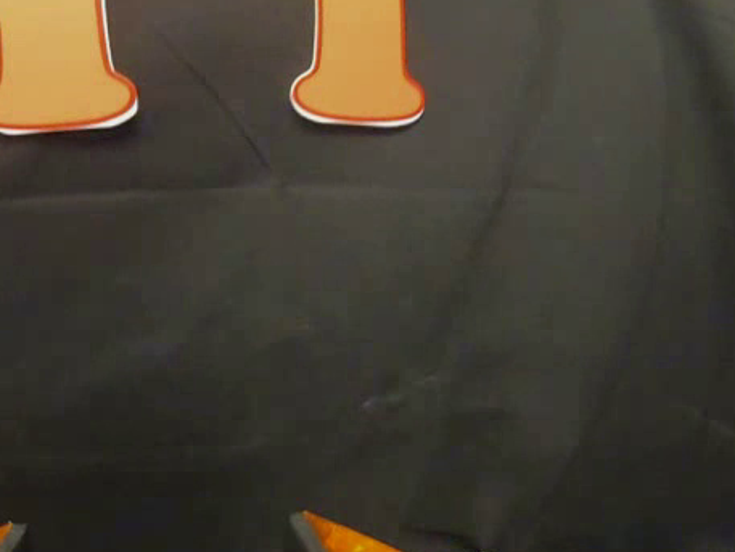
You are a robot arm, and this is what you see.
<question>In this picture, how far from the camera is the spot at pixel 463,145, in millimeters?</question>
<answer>634 millimeters</answer>
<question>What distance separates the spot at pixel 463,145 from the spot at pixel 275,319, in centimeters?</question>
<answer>33.6 centimeters</answer>
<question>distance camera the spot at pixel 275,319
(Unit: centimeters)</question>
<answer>59.9 centimeters</answer>
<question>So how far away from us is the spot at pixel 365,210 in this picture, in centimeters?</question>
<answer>60.2 centimeters</answer>
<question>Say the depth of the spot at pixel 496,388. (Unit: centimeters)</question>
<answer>80.0 centimeters</answer>
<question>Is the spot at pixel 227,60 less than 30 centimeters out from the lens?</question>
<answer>no</answer>
